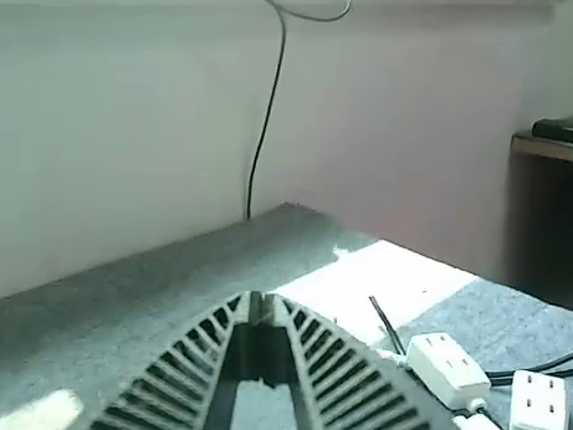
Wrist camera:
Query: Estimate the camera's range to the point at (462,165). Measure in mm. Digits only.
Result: 890
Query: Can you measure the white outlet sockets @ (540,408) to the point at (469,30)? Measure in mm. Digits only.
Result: 624
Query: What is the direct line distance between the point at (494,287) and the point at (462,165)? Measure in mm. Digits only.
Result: 459
